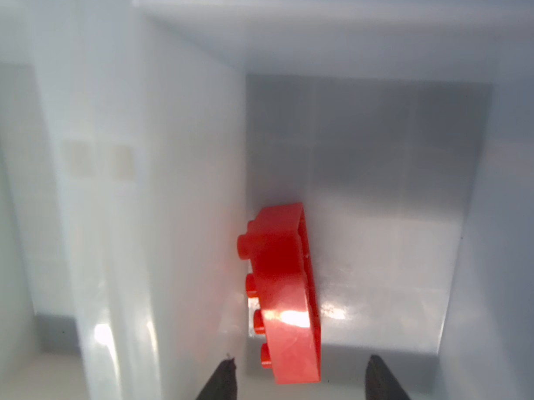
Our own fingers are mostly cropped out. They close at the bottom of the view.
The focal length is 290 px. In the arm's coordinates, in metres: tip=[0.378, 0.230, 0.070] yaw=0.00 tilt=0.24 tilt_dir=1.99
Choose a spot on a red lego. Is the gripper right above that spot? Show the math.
Red lego: pixel (284, 292)
Spot straight below the gripper: (296, 338)
Error right in the picture ≈ -0.004 m
Error up in the picture ≈ 0.018 m
Picture right, in the arm's axes = (cos(yaw), sin(yaw)) = (cos(0.00), sin(0.00)) = (1.000, 0.000)
Picture up, in the arm's axes = (-sin(yaw), cos(yaw)) = (0.000, 1.000)
Move = error right · picture right + error up · picture up = -0.004 · (1.000, 0.000) + 0.018 · (0.000, 1.000) = (-0.004, 0.018) m
Target = tip + move = (0.378, 0.230) + (-0.004, 0.018) = (0.374, 0.248) m
Length of the move = √((-0.004)² + 0.018²) = 0.018 m
Lined up (within 0.02 m)? 0.018 < 0.02, so yes
